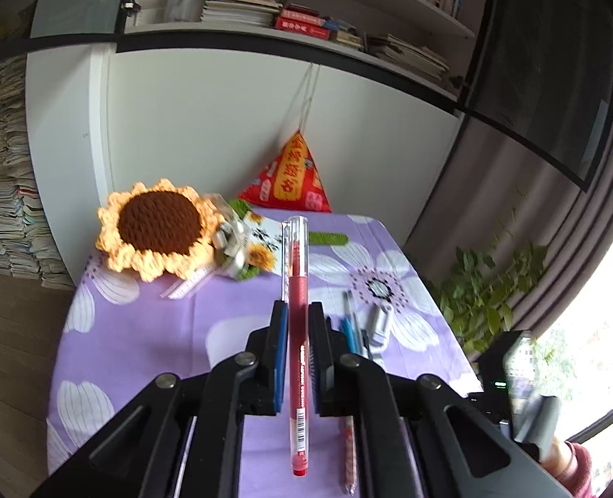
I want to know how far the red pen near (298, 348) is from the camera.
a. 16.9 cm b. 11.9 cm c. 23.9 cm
b. 11.9 cm

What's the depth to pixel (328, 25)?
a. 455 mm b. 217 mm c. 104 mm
a. 455 mm

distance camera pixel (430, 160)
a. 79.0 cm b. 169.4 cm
a. 79.0 cm

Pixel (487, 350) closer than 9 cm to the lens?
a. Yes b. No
b. No

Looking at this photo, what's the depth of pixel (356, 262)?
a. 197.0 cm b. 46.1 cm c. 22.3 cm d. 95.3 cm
b. 46.1 cm

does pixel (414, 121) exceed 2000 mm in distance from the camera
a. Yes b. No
b. No

